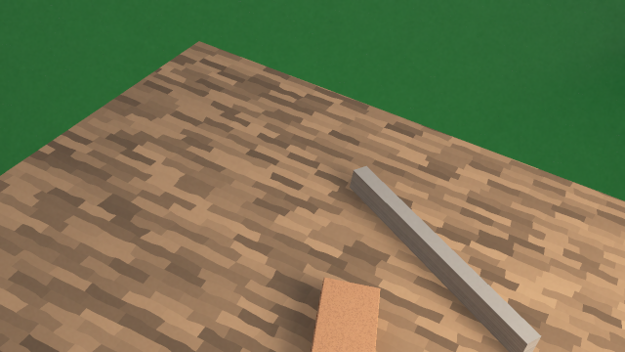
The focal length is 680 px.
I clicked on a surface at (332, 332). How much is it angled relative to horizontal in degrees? 0 degrees
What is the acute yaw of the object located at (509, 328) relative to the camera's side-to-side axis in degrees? 57 degrees
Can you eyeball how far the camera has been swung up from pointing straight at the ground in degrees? 51 degrees
